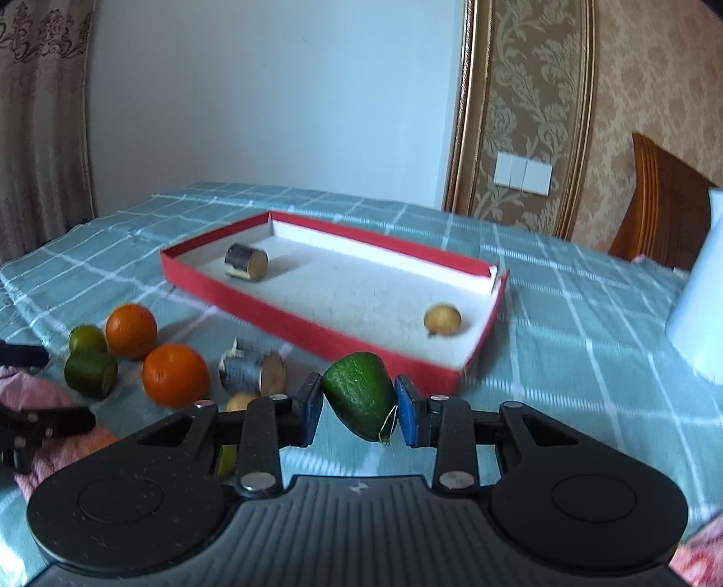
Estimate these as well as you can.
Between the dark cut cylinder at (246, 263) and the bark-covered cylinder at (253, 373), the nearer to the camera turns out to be the bark-covered cylinder.
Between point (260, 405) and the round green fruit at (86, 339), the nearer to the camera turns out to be point (260, 405).
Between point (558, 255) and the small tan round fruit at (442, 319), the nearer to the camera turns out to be the small tan round fruit at (442, 319).
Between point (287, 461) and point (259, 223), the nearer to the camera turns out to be point (287, 461).
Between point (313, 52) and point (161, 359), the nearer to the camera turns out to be point (161, 359).
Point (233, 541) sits 39 mm from the camera.
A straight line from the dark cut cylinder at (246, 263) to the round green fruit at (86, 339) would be 166 mm long.
